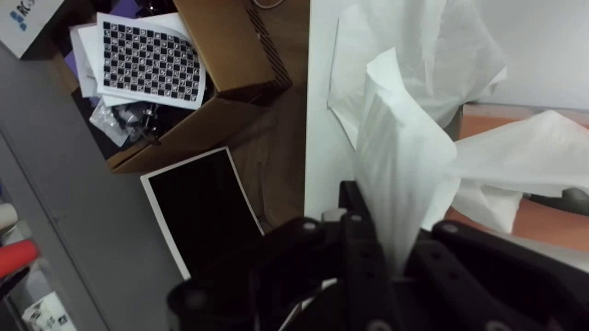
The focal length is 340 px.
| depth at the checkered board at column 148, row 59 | 94.5 centimetres |
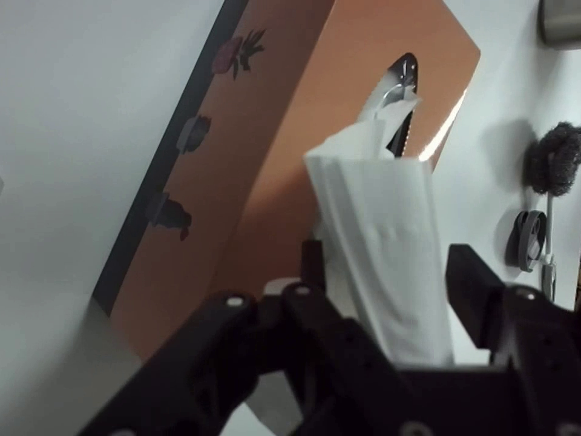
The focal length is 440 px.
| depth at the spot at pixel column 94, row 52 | 25.5 centimetres |
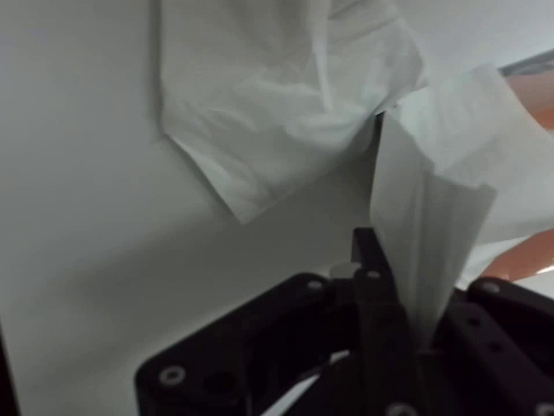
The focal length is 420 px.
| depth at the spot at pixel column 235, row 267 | 42.2 centimetres |
